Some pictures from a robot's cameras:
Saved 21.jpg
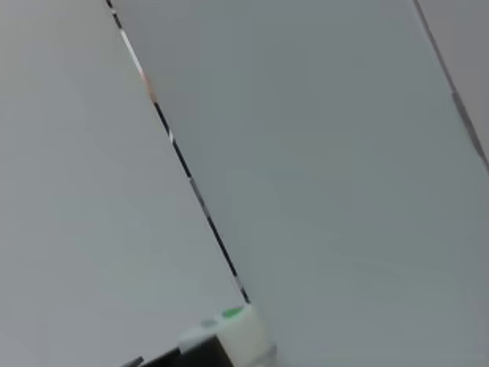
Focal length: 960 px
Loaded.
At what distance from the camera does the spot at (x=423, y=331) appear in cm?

About 77.0 centimeters.

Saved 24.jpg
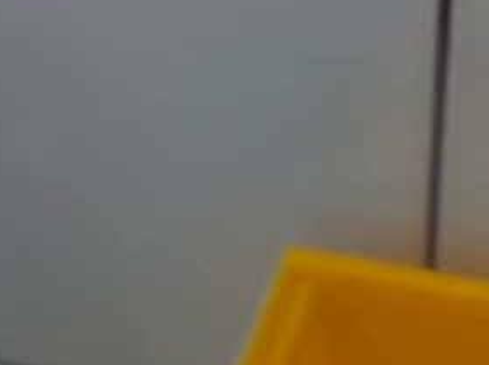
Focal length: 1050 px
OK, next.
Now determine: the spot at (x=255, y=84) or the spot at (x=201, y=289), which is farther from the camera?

The spot at (x=201, y=289).

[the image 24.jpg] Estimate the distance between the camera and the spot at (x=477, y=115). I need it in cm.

About 28.1 centimeters.

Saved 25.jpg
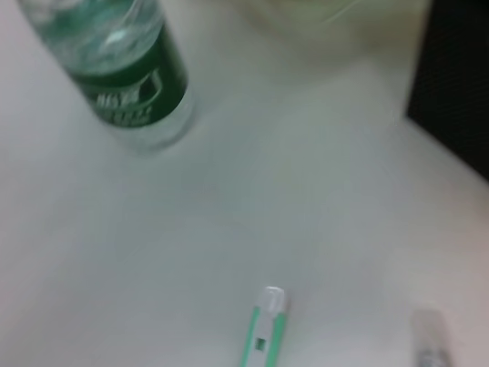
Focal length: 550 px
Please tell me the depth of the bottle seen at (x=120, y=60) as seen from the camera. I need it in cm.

About 25.5 centimeters.

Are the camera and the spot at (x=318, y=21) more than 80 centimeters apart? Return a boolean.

False

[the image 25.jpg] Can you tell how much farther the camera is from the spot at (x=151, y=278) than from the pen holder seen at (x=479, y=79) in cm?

About 4.9 centimeters.

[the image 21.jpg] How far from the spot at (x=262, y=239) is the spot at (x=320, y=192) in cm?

About 13.1 centimeters.

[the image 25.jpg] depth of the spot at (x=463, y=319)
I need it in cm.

About 26.5 centimeters.

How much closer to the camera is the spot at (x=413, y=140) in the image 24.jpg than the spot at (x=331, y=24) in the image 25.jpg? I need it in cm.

5.8 centimeters.

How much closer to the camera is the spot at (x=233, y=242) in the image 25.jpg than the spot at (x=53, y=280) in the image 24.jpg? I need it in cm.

9.5 centimeters.

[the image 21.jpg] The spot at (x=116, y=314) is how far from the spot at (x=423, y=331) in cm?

About 32.0 centimeters.

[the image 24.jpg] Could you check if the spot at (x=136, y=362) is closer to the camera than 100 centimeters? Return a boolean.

True

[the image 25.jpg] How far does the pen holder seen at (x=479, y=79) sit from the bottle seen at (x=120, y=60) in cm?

About 16.1 centimeters.

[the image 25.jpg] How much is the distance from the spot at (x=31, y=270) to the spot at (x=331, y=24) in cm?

About 23.1 centimeters.

